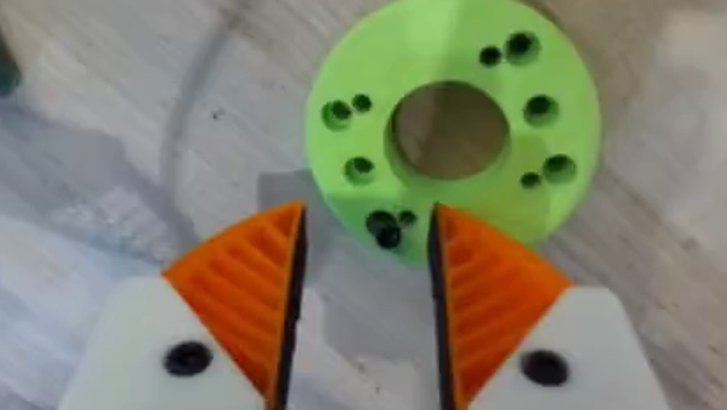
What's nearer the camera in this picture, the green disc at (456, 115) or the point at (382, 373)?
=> green disc at (456, 115)
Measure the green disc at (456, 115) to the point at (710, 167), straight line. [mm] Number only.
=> 81
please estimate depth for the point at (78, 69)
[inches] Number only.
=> 9.0
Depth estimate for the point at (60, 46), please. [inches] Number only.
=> 8.9
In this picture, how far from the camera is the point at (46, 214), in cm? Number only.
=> 25.2
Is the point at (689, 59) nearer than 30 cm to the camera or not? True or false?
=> true
